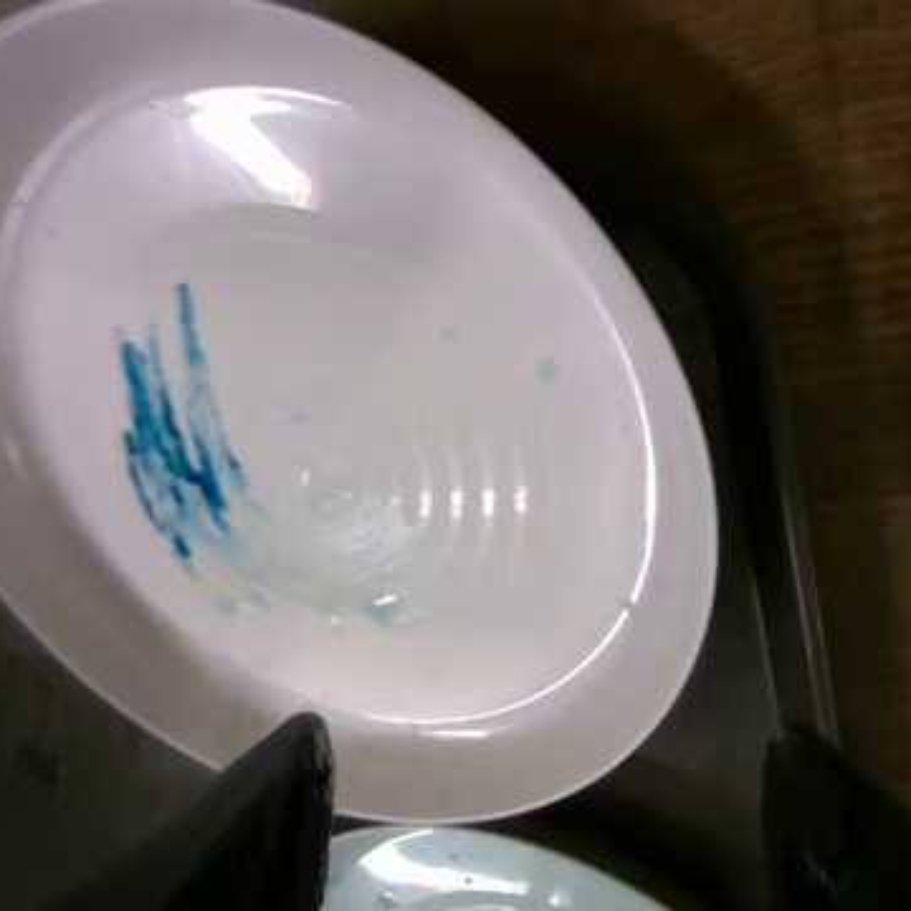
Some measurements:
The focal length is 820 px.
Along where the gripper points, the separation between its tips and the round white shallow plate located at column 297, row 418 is 9 cm.
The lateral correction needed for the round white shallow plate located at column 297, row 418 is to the left.
